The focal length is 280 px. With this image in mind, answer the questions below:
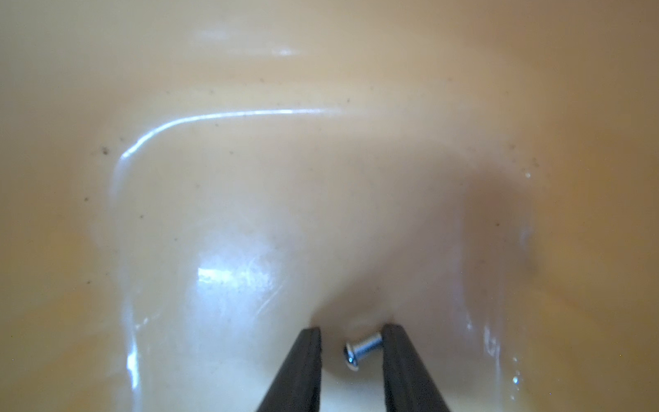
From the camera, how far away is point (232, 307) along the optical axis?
10.3 centimetres

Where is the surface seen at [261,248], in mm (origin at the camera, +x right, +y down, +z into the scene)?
(-23, 13, 99)

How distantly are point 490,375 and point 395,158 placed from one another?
0.083 m

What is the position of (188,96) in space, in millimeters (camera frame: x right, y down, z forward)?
(-44, -33, 89)

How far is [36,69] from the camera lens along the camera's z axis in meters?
0.089

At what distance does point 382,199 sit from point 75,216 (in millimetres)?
103

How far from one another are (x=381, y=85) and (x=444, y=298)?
7.2cm

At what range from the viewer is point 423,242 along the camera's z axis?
0.310 ft

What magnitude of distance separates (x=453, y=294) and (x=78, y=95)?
0.136 meters

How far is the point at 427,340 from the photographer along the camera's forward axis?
101 mm

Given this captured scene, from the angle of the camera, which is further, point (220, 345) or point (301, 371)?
point (220, 345)

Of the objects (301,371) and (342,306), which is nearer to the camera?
(301,371)

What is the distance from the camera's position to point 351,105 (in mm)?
87

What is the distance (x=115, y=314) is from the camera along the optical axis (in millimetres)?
107

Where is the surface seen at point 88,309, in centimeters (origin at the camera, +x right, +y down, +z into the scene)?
(-8.5, 3.4, 10.7)

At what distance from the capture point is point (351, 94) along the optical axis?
8.7 cm

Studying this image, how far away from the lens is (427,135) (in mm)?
88

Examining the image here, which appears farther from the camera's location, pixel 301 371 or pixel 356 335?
pixel 356 335

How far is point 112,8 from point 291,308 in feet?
0.339

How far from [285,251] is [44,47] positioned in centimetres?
9.3

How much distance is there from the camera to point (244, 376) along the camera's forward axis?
108mm
